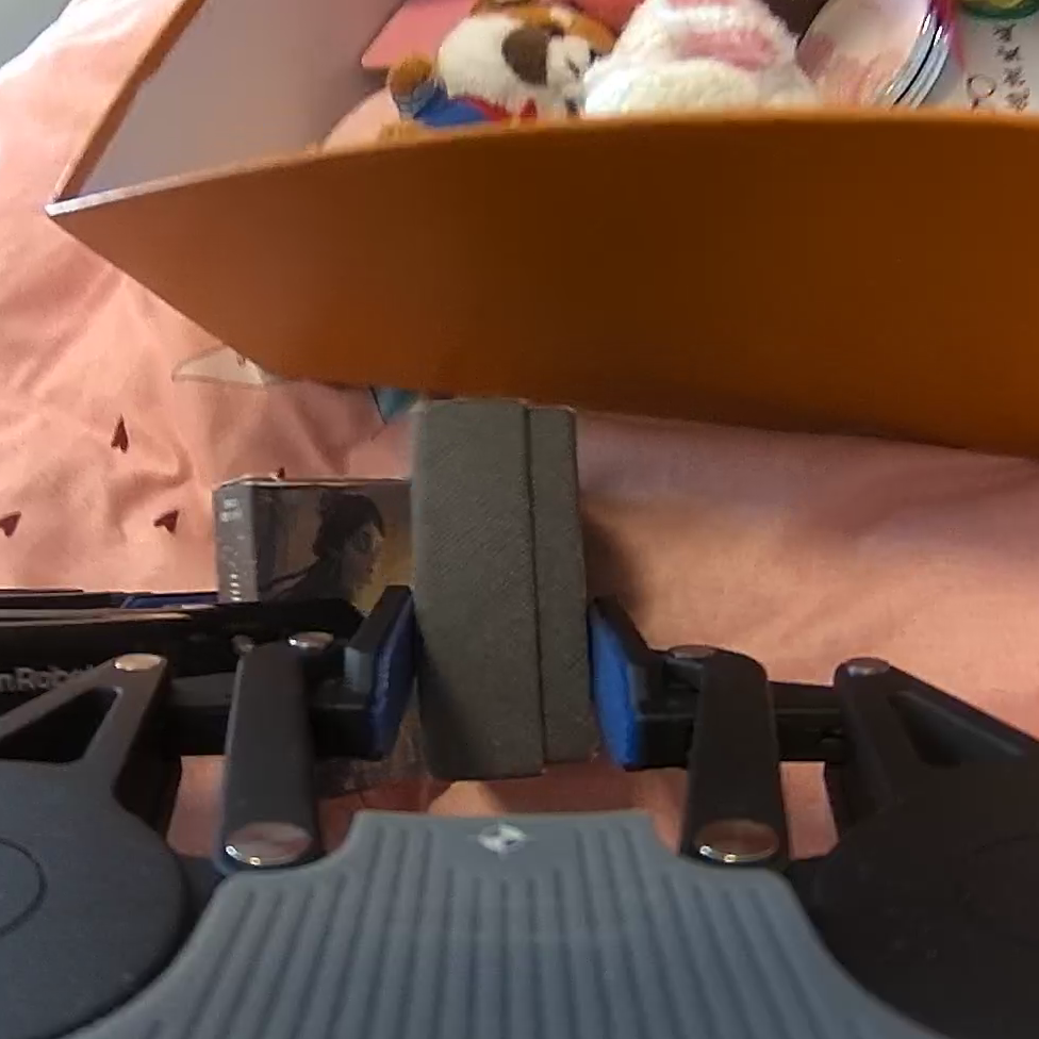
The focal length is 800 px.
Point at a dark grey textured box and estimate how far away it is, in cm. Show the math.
Pixel: (498, 590)
Opposite edges: (485, 401), (512, 779)
Size in the image = √((512 − 485)² + (779 − 401)²) = 379 px
Actual size ≈ 6.7 cm
Distance = focal length × actual size ÷ size in the image = 800 × 6.7 ÷ 379 = 14.1 cm
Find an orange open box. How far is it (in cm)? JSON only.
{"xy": [679, 261], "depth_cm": 14.7}
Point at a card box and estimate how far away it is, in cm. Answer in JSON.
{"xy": [304, 531], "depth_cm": 19.8}
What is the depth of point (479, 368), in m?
0.234
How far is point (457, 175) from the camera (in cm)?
14.3
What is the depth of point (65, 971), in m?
0.038
